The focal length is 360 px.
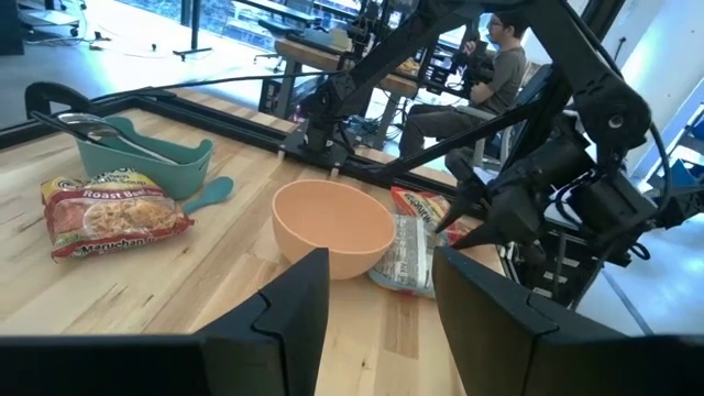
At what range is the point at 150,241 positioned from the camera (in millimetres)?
388

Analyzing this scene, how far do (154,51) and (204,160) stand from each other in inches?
169.28

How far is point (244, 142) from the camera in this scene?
2.276ft

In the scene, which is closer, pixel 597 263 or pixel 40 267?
pixel 40 267

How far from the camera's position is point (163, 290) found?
0.351 metres

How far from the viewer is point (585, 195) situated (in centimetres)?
40.4

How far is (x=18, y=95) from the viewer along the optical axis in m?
2.417

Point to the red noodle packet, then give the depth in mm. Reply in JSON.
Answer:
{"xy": [108, 209], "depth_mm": 358}

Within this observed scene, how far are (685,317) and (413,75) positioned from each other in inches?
92.62

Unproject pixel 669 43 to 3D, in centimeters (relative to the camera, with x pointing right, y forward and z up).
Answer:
(299.3, 334.7, 150.2)

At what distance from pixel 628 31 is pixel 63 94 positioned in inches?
183.79

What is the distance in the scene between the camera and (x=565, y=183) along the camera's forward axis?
1.384ft

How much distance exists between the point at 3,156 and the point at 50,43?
415.2 centimetres

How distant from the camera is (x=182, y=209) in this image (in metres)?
0.425

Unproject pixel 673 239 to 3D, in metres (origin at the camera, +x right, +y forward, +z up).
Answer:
(3.170, 3.490, -0.374)

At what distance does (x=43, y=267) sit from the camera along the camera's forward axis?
335 millimetres

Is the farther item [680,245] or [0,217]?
[680,245]

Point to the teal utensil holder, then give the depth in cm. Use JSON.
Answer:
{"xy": [143, 157], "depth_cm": 43.5}

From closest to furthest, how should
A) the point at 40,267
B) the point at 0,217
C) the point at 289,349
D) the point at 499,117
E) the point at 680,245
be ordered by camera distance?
the point at 289,349 < the point at 40,267 < the point at 0,217 < the point at 499,117 < the point at 680,245
